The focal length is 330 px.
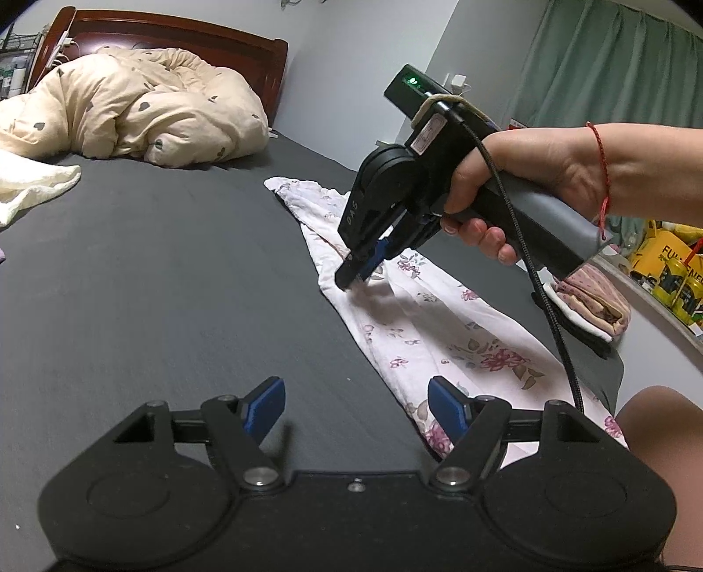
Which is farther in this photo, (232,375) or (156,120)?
(156,120)

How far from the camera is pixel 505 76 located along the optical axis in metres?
1.121

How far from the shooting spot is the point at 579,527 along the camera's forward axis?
3.7 cm

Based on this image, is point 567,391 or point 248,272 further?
point 248,272

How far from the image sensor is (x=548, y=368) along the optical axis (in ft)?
0.835

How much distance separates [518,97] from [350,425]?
166.5cm

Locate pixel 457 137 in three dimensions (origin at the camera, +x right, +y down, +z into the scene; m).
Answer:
(0.065, -0.106, 0.187)

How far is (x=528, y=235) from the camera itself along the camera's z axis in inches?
7.19

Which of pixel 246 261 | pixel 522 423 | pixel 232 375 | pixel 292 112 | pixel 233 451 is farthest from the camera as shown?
pixel 292 112

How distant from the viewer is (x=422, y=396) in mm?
215

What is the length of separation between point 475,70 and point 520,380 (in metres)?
1.321

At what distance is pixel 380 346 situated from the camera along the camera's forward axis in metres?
0.251

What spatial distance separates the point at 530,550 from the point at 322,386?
18.5cm

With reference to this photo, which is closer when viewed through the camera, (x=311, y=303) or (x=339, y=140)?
(x=311, y=303)

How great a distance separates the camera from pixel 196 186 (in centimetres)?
46.4

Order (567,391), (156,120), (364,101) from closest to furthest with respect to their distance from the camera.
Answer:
(567,391), (156,120), (364,101)

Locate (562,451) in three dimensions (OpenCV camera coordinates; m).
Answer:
(0.049, 0.035, 0.061)

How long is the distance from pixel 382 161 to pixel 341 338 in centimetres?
14.2

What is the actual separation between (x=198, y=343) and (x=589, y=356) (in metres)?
0.591

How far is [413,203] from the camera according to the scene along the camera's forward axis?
0.762 ft

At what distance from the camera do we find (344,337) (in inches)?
10.66

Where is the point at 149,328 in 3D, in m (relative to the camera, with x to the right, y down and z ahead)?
(-0.140, 0.019, 0.190)

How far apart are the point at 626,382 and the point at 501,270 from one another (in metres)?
0.421
